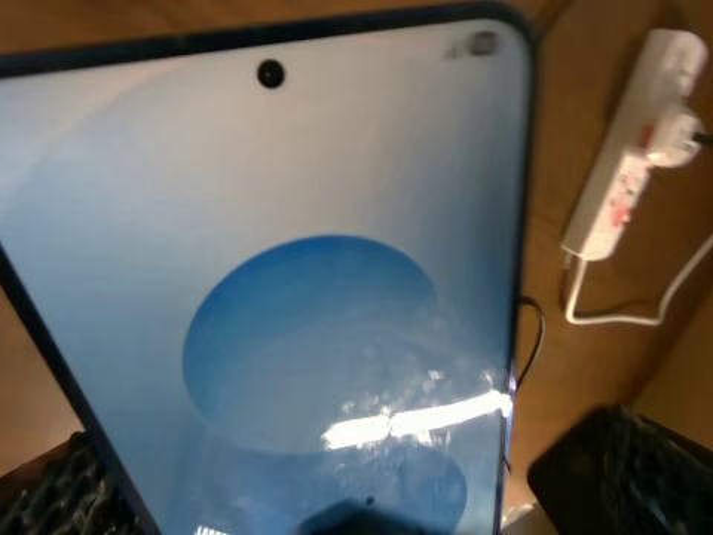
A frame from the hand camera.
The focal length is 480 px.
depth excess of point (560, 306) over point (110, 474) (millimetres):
432
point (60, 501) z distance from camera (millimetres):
73
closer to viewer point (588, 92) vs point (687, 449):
point (687, 449)
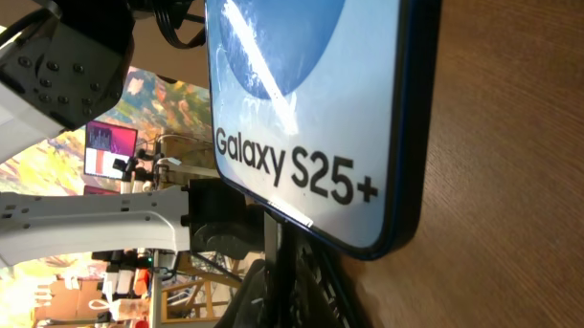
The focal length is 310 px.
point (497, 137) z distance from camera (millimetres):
240
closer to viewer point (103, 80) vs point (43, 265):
point (103, 80)
